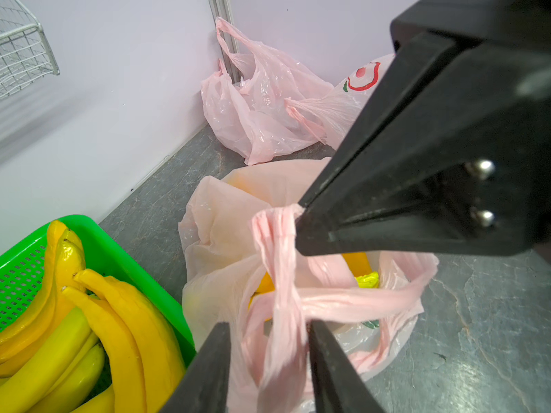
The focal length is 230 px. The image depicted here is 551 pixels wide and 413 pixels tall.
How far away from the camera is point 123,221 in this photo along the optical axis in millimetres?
460

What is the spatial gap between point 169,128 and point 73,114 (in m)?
0.203

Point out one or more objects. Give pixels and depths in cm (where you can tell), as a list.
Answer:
- yellow banana (357, 262)
- worktop (486, 322): 30.0 cm
- plastic bag (225, 229)

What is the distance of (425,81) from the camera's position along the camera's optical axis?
0.068 metres

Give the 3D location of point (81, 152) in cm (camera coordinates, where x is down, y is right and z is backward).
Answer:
(-9.8, -37.8, -43.1)

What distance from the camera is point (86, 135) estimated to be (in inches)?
16.92

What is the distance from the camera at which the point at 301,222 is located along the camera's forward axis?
3.51 inches

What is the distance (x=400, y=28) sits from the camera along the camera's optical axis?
3.40 inches

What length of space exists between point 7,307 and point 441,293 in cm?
61.8

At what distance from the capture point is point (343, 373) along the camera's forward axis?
6.2cm

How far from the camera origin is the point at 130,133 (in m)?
0.500

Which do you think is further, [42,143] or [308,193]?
[42,143]

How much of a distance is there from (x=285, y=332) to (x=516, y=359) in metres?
0.351

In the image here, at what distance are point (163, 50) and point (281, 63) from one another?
0.280m

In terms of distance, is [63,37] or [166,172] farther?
[166,172]

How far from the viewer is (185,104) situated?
1.967 feet

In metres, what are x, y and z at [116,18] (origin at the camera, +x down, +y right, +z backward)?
(-0.330, -0.299, -0.415)

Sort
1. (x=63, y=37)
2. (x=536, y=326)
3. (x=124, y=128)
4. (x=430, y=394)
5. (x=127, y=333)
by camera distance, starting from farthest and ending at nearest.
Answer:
1. (x=124, y=128)
2. (x=63, y=37)
3. (x=536, y=326)
4. (x=430, y=394)
5. (x=127, y=333)
